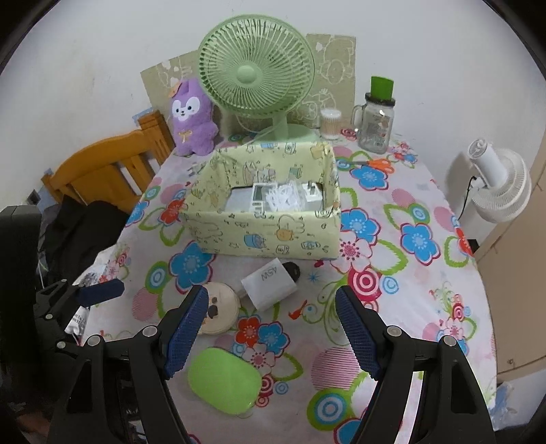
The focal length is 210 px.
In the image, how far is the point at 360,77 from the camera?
16.03 inches

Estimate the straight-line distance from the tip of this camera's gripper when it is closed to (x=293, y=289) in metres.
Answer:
0.130

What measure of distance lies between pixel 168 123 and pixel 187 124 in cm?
15.9

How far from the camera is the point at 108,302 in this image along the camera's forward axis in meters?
0.283

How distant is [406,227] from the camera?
306 mm

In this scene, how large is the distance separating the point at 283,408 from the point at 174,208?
40.4 cm

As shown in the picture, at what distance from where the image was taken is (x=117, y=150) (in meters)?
0.561

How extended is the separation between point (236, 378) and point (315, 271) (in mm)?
176

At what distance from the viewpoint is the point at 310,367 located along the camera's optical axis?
0.208m

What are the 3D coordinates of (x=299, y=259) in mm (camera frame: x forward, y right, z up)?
(298, 40, -36)

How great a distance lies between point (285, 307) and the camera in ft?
0.847

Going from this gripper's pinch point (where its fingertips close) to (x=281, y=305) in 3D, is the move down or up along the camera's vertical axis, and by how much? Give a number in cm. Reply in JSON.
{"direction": "down", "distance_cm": 5.7}

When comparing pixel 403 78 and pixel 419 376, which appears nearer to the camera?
pixel 419 376

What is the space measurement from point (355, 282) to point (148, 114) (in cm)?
67.4

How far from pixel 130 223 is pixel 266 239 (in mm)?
348

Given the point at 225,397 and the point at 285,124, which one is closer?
the point at 225,397

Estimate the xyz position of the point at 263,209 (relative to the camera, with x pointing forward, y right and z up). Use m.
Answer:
(0.310, -0.011, 0.037)

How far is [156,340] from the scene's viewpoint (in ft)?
0.220

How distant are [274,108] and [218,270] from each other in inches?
11.93

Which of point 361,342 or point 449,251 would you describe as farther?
point 449,251

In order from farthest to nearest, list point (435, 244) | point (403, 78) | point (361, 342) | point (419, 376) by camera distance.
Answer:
point (403, 78), point (435, 244), point (419, 376), point (361, 342)

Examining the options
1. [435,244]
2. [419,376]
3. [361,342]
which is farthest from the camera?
[435,244]

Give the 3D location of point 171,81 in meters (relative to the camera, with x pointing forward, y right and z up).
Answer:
(0.433, -0.286, 0.436)

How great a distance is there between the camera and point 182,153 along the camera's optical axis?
0.529 meters

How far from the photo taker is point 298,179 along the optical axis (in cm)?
35.6

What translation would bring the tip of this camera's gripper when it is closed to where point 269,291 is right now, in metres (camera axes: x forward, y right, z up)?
(0.116, -0.003, -0.032)

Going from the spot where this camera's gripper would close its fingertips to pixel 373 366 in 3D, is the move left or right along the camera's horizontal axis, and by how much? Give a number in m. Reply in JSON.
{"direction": "right", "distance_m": 0.038}
